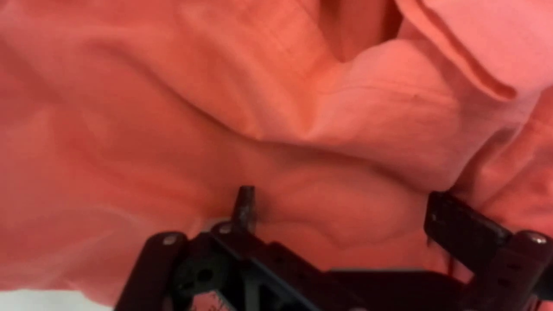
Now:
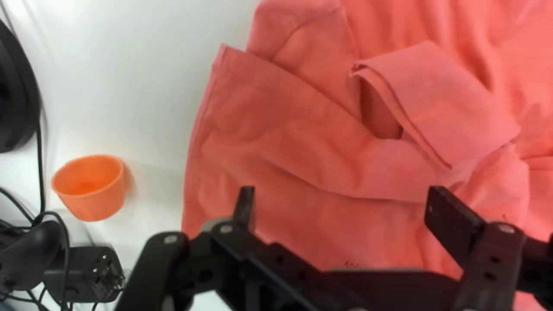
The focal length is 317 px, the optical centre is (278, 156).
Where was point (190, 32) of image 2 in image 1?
out of view
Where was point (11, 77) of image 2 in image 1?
out of view
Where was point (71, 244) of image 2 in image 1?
out of view
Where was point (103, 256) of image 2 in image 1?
out of view
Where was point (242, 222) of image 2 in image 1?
on the gripper
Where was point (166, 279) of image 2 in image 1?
on the gripper
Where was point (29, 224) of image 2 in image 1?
out of view
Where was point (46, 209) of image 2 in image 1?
out of view
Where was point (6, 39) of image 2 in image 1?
out of view
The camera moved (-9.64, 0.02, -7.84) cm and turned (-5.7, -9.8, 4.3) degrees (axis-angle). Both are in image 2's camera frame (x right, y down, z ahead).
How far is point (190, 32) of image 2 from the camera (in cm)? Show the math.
Match in image 1: out of view, so can't triangulate
Depth by eye ≈ 24.8 cm
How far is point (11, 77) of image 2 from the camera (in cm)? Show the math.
Match in image 1: out of view, so can't triangulate
Depth by eye ≈ 28.6 cm
